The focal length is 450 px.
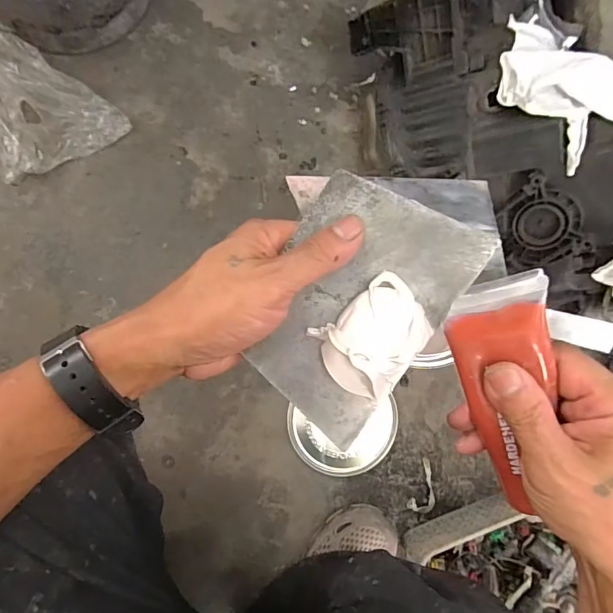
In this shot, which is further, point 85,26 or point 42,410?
point 85,26

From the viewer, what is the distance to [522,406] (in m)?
0.24

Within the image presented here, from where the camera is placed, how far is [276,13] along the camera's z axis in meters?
0.68

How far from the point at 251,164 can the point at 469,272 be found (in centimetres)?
46.1

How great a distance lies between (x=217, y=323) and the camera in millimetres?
219

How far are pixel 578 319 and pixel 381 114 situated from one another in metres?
0.34

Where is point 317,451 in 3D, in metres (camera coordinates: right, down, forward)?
(0.014, 0.205, 0.609)

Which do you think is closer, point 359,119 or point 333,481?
point 333,481

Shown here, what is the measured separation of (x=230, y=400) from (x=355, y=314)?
0.40m

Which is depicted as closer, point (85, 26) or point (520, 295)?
point (520, 295)

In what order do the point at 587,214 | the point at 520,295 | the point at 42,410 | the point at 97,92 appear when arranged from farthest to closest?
the point at 97,92 → the point at 587,214 → the point at 520,295 → the point at 42,410

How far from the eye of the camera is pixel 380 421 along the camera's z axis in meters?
0.63

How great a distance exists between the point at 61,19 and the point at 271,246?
0.52 m

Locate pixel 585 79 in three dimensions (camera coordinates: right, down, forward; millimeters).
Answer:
(292, -235, 542)

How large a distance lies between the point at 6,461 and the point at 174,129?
54.8cm

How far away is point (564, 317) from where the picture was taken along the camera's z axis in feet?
1.40

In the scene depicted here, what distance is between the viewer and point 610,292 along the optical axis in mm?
592

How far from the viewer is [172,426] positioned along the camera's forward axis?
592 millimetres

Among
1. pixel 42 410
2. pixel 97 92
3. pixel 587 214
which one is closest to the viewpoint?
pixel 42 410

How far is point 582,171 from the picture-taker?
1.841 feet

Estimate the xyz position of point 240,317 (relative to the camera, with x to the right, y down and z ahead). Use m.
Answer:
(-0.033, 0.007, 0.220)

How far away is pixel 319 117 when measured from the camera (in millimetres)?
673

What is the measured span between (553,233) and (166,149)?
0.51m
